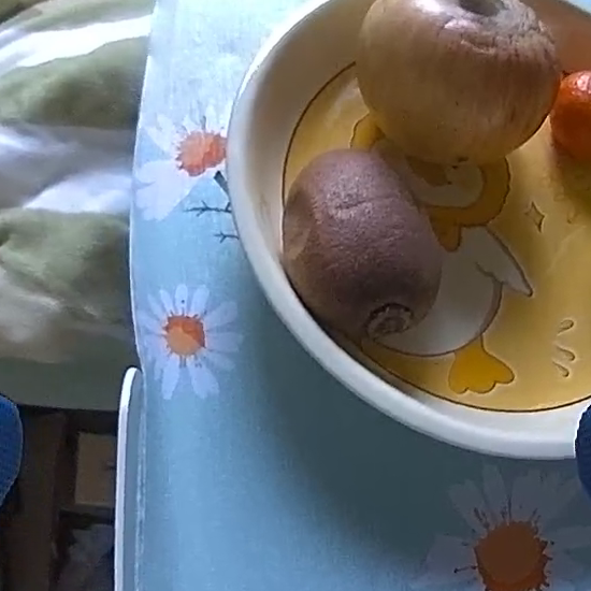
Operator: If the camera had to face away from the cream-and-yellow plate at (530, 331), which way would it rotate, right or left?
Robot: Left
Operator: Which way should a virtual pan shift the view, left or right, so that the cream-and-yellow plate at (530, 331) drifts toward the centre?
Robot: Right
